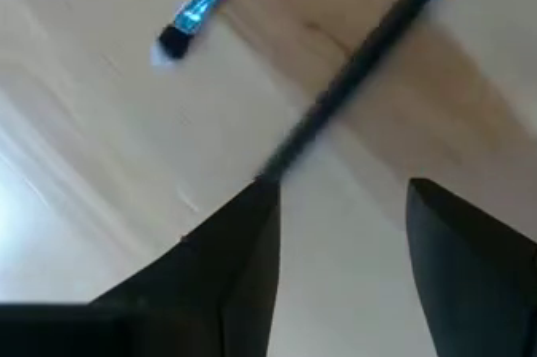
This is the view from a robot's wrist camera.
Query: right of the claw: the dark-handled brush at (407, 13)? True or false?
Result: True.
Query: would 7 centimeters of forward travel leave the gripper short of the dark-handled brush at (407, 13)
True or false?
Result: False.
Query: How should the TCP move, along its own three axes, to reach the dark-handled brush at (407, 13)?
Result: Right: 1.5 centimeters / up: 3.5 centimeters / forward: 3.2 centimeters.
